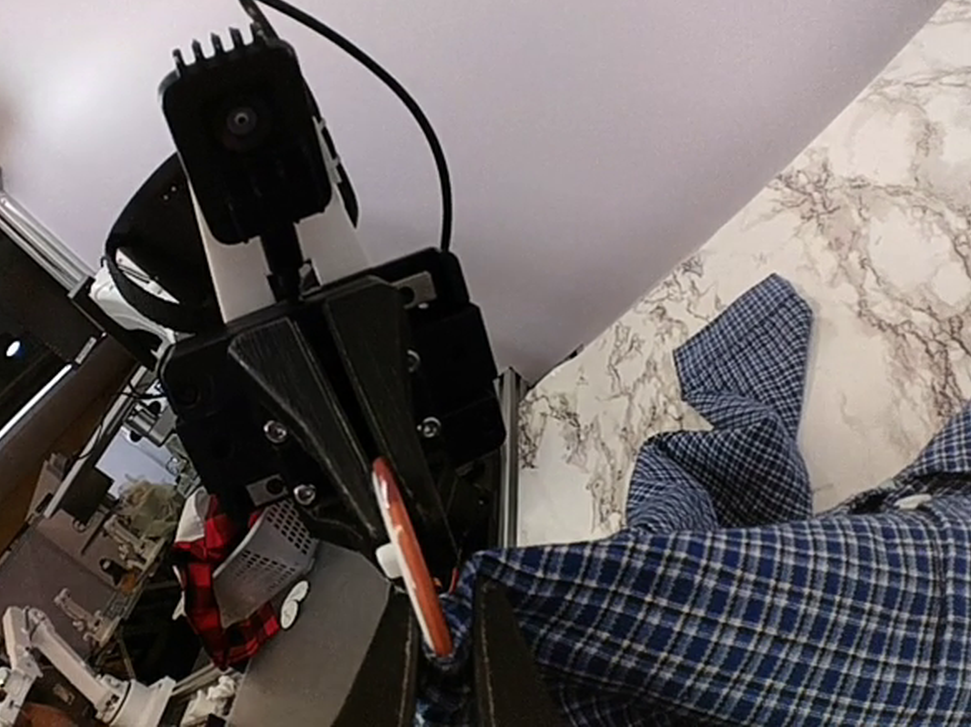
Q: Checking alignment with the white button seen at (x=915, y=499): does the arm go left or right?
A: Right
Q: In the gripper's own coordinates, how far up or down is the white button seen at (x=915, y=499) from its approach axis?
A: Down 5.0 centimetres
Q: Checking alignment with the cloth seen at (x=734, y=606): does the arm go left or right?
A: Right
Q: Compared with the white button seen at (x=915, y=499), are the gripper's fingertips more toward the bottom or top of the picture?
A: Bottom
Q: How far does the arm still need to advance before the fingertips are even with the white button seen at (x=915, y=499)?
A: 5.7 centimetres
